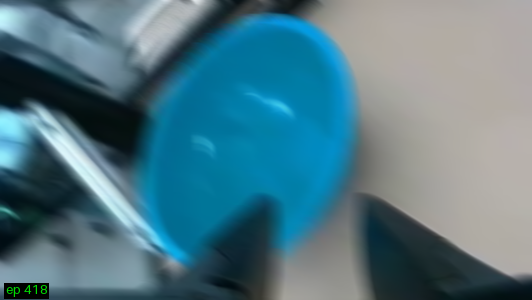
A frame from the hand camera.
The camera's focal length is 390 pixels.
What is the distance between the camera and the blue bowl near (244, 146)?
27.7 cm.
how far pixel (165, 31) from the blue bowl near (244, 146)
17.6 cm.
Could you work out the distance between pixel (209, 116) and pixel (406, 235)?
21.0 cm.
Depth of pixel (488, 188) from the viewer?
20.8 cm.
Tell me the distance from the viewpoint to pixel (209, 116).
27.1 cm.
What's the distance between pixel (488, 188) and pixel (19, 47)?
32.7 cm.
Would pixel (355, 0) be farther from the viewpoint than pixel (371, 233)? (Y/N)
Y.
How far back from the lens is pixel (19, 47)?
28.5 cm.
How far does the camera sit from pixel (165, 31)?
38.1 cm.
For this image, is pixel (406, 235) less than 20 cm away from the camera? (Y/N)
Y.
